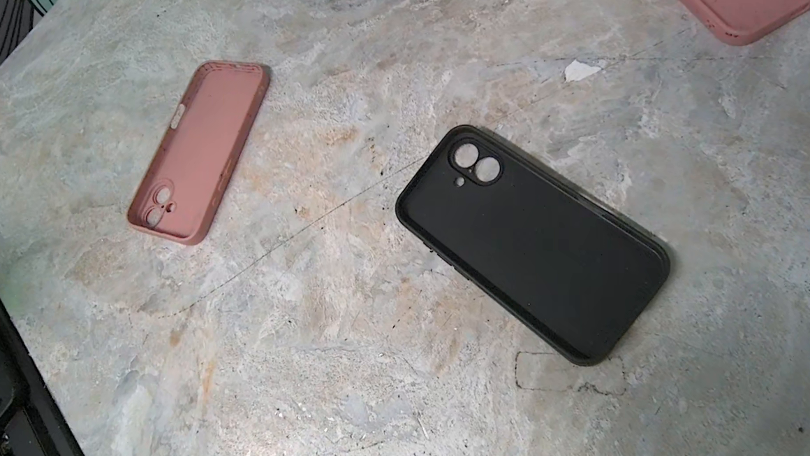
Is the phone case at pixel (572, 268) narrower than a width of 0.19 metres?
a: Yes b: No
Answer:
a: Yes
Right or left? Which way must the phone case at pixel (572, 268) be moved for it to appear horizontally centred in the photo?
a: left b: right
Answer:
a: left
